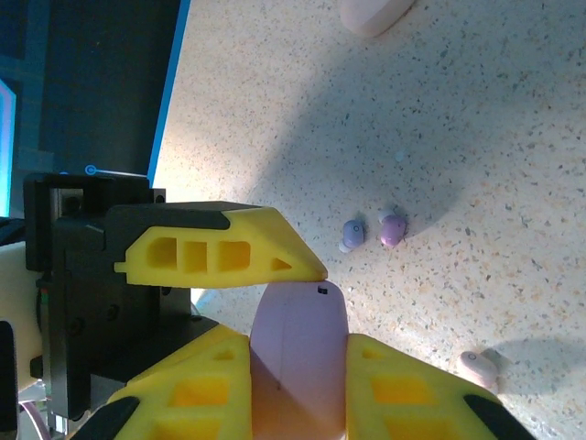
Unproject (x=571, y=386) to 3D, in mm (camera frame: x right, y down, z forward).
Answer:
(139, 82, 178)

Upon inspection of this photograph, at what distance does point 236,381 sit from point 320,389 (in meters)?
0.02

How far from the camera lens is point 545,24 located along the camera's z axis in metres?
0.19

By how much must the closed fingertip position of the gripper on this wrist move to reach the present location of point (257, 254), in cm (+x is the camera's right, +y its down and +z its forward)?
(-1.3, -2.5, 2.0)

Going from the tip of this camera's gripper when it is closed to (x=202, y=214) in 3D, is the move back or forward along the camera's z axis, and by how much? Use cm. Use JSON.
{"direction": "forward", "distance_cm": 1.9}

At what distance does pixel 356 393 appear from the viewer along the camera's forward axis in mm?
66

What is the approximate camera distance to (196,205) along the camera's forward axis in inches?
4.99

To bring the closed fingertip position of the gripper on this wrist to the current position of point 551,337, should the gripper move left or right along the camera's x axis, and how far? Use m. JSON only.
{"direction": "right", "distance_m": 0.133}

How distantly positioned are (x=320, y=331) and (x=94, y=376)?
91 millimetres

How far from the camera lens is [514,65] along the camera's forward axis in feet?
0.67

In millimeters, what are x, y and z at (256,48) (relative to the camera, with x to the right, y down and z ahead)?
(-42, -197, 401)

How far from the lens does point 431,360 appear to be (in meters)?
0.23

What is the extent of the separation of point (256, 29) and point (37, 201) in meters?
0.35

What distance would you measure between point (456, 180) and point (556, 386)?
124 mm

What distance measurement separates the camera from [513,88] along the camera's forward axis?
7.98 inches

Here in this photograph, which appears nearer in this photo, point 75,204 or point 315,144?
point 75,204

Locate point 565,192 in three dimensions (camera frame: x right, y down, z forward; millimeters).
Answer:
(140, -16, 183)

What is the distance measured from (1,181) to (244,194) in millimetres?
431

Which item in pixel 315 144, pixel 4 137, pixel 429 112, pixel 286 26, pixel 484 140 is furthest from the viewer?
pixel 4 137

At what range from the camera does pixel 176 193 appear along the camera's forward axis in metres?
0.55

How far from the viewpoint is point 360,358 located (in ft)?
0.25

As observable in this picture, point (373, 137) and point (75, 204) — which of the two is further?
point (373, 137)

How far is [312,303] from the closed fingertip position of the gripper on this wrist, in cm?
1.4

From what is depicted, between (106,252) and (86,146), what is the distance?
589 mm

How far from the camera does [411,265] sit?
0.813 ft

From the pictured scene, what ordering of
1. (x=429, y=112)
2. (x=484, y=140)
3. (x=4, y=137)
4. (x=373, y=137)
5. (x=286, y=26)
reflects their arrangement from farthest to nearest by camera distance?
1. (x=4, y=137)
2. (x=286, y=26)
3. (x=373, y=137)
4. (x=429, y=112)
5. (x=484, y=140)

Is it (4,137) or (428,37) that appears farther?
(4,137)
